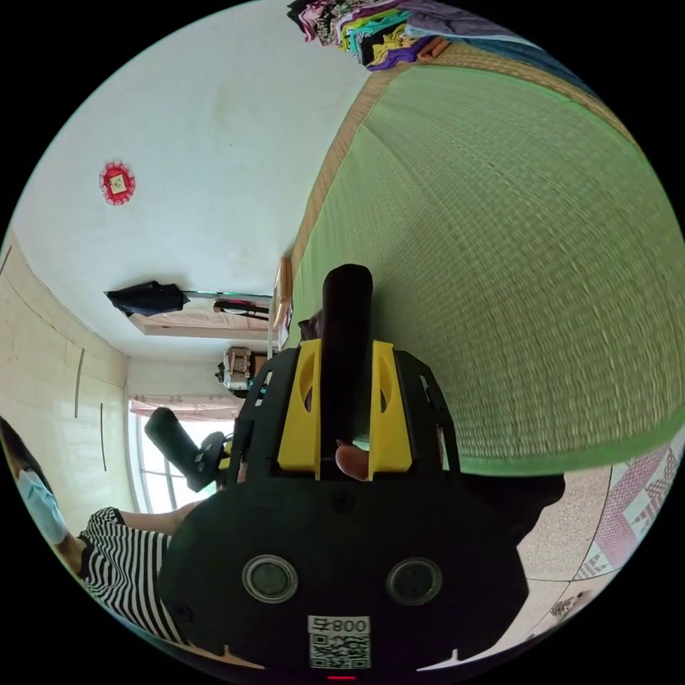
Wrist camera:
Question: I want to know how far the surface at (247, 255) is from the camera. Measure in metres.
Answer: 1.70 m

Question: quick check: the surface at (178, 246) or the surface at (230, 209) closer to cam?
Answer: The surface at (230, 209)

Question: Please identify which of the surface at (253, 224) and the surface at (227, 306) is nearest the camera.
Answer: The surface at (253, 224)

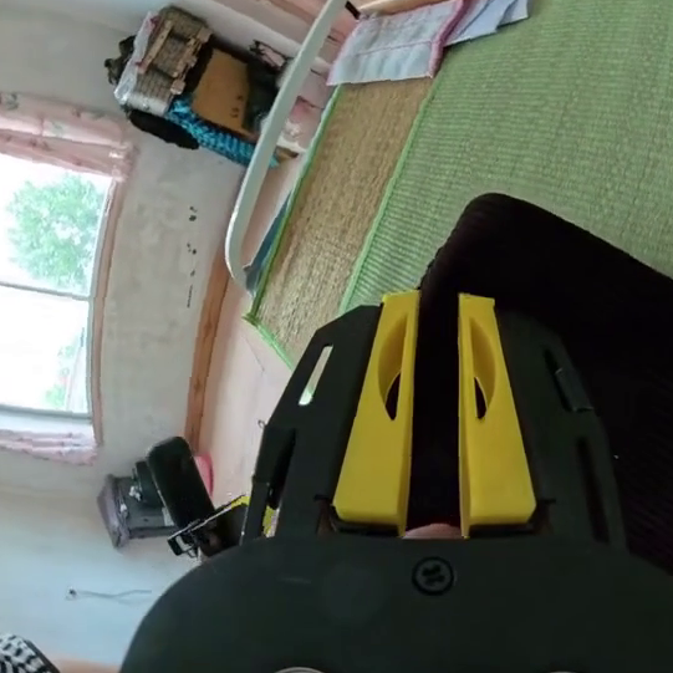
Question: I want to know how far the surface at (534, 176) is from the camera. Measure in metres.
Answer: 0.43 m

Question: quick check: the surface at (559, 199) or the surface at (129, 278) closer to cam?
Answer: The surface at (559, 199)

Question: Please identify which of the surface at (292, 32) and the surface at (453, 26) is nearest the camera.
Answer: The surface at (453, 26)

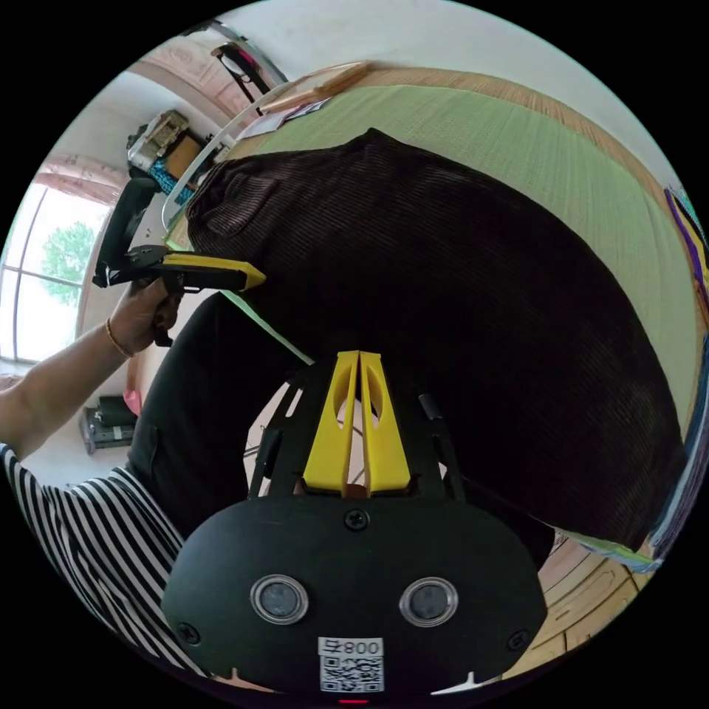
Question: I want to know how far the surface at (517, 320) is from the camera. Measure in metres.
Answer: 0.23 m

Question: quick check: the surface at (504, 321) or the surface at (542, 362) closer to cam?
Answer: The surface at (542, 362)

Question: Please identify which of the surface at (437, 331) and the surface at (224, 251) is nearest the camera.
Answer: The surface at (437, 331)

